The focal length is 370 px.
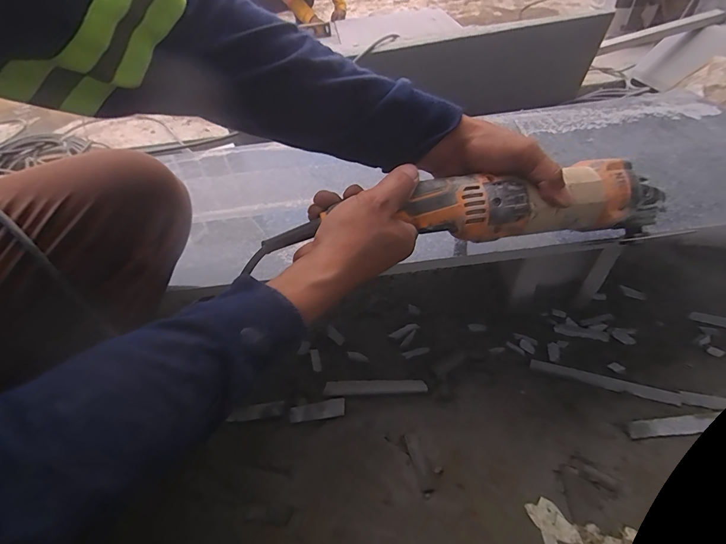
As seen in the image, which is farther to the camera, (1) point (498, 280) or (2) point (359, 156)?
(1) point (498, 280)

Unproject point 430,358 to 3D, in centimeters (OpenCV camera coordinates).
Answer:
(10.5, 13.5, 58.0)

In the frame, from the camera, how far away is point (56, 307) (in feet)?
1.031

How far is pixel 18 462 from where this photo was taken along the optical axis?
183mm

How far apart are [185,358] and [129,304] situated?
6.46 inches

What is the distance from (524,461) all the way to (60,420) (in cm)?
48.2

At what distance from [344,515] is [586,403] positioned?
355 millimetres

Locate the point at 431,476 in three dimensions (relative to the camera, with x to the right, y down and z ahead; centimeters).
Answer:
(8.5, 25.4, 46.5)

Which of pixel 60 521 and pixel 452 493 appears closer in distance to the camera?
pixel 60 521

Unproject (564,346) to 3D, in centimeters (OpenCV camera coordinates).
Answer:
(31.2, 11.5, 57.6)

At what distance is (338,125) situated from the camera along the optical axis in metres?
0.349

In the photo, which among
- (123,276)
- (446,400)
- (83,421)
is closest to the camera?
(83,421)

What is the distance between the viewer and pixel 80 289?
328 mm

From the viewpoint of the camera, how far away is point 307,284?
0.278 metres

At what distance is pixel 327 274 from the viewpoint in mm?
279

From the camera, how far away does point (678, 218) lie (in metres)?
0.468

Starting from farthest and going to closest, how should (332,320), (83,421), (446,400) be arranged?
(332,320), (446,400), (83,421)

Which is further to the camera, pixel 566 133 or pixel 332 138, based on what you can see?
pixel 566 133

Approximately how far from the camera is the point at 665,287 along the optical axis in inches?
25.70

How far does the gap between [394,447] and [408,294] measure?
0.277 m

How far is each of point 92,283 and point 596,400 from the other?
0.619 m

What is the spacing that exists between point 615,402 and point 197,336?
0.547m

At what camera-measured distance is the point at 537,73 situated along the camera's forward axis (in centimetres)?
138.9
